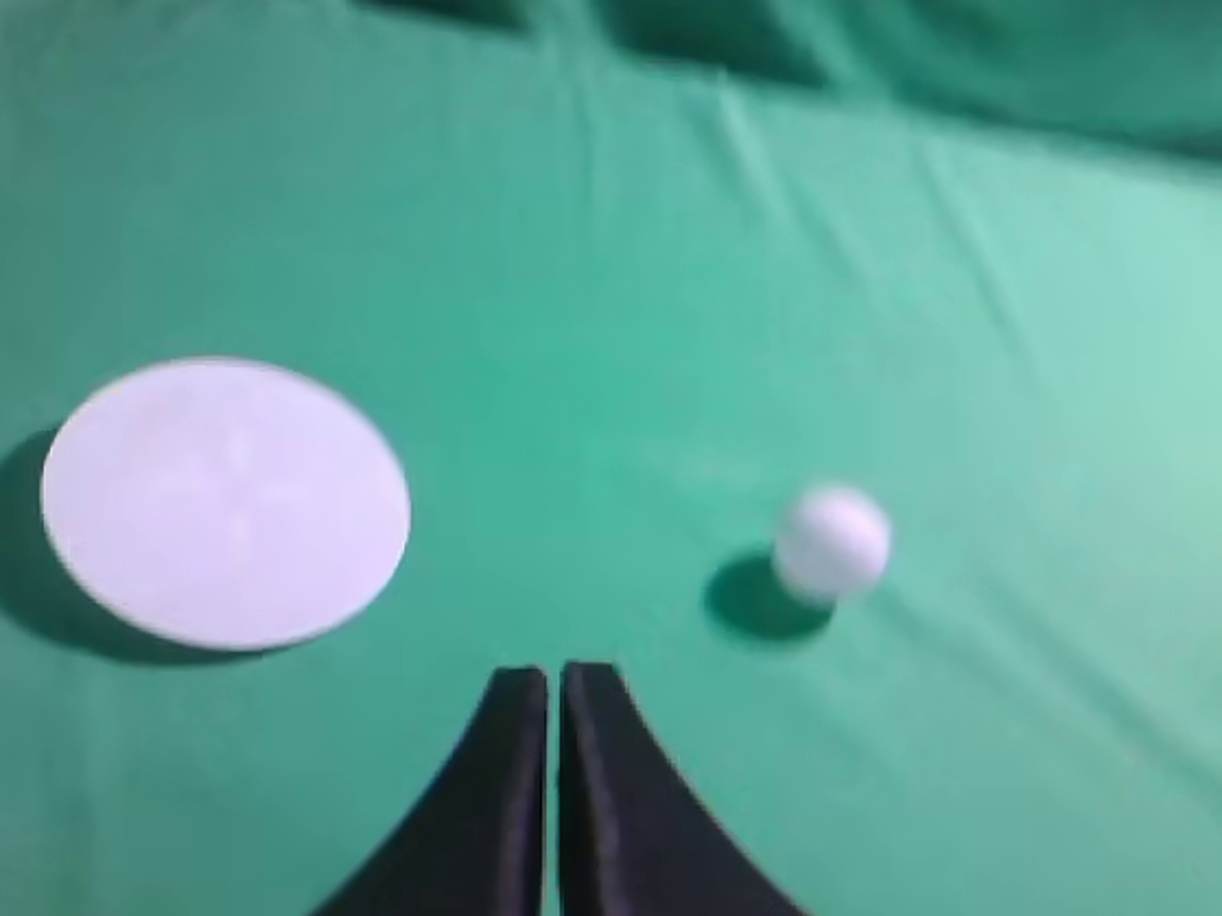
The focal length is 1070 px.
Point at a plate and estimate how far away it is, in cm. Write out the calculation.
Location: (226, 506)
Opposite edges: (40, 503), (409, 503)
Size in pixels = 409 - 40 = 369 px
Physical size: about 11.8 cm
Depth = focal length * physical size / size in pixels = 1070 * 11.8 / 369 = 34.2 cm
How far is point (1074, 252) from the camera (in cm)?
62.5
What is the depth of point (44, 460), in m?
0.363
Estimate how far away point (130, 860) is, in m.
0.283
